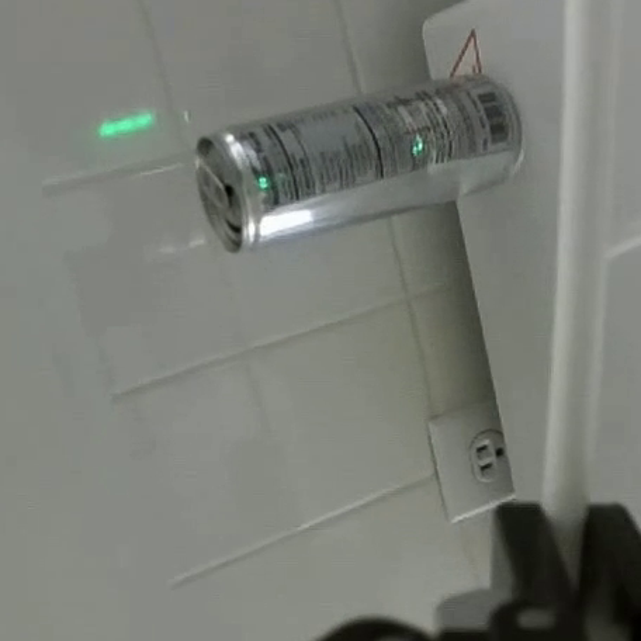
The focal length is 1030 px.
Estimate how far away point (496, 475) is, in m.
0.67
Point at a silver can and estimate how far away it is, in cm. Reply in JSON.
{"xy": [304, 172], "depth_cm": 47.1}
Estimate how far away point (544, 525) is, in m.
0.16
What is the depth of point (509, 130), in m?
0.52
